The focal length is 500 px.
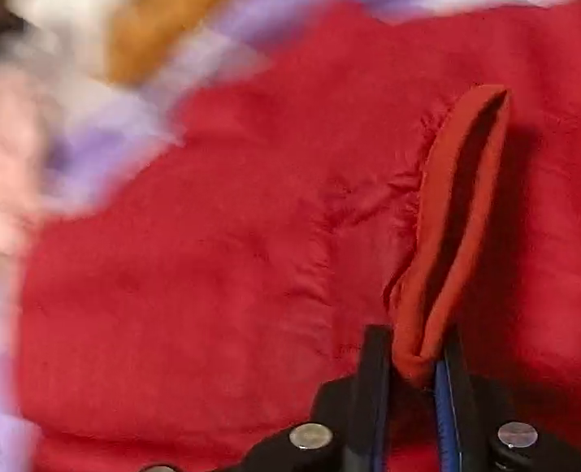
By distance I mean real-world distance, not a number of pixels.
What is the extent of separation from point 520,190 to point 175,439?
0.563ft

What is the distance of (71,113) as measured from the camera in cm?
66.5

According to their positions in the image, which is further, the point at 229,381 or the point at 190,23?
the point at 190,23

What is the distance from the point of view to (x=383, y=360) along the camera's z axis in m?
0.102

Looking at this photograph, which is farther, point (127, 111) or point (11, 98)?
point (11, 98)

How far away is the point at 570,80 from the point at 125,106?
0.499 metres

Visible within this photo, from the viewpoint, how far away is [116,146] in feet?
1.887

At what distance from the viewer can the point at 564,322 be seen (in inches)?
4.73

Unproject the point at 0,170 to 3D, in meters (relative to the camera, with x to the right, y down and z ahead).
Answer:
(-0.427, -0.086, 0.636)

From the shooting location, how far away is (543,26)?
0.185 m

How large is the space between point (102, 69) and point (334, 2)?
26.1cm

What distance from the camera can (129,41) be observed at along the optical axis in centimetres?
45.4

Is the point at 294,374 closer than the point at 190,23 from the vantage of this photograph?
Yes

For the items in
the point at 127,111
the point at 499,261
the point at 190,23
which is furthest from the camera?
the point at 127,111

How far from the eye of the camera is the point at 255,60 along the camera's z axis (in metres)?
0.410

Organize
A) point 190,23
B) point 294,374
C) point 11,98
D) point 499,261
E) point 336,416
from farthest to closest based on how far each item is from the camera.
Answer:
1. point 11,98
2. point 190,23
3. point 294,374
4. point 499,261
5. point 336,416

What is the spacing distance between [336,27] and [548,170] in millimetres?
206

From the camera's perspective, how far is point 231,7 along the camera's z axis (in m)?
0.410

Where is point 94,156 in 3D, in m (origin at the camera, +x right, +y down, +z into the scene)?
(-0.261, -0.098, 0.619)

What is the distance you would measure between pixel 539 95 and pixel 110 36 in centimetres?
42.1

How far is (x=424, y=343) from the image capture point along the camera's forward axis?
10.4cm

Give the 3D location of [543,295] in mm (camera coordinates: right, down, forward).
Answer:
(70, 17, 128)

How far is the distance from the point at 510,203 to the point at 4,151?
2.306 feet
